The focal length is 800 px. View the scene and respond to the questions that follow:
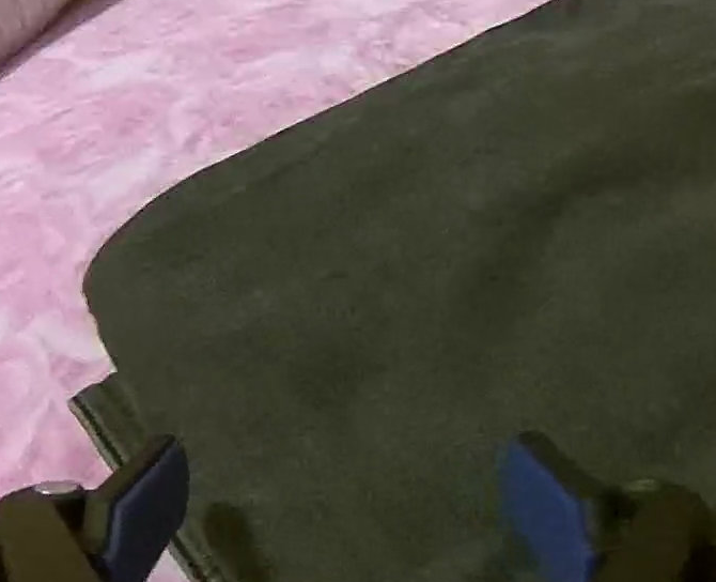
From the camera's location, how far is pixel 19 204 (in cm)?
44.1

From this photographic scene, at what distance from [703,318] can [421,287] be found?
0.249 ft

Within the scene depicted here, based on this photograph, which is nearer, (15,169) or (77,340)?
(77,340)

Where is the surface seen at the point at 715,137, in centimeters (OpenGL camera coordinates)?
(11.3, 4.8, -22.8)

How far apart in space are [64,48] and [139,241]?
463 millimetres

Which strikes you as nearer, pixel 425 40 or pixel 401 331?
pixel 401 331

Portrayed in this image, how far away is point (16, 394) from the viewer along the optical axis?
12.25 inches

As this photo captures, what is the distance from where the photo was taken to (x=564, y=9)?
336mm

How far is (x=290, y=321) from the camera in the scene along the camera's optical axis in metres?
0.216

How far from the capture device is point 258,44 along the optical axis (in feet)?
1.725

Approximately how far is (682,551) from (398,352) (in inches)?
4.79

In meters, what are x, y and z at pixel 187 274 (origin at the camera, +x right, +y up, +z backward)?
(-0.053, 0.005, -0.241)

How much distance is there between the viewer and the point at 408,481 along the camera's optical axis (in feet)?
0.559

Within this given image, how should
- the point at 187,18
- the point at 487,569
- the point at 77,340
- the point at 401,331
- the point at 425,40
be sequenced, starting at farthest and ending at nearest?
the point at 187,18, the point at 425,40, the point at 77,340, the point at 401,331, the point at 487,569

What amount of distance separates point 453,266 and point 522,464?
9.7 cm

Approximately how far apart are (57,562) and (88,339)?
0.258 meters

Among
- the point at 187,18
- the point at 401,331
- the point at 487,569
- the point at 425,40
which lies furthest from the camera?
the point at 187,18

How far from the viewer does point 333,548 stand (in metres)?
0.162

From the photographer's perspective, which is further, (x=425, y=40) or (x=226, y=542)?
(x=425, y=40)

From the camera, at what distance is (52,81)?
1.908 feet

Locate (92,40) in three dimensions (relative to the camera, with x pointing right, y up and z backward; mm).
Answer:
(-229, 216, -629)

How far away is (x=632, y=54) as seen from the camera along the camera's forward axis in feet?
0.927

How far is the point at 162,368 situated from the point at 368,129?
0.113m
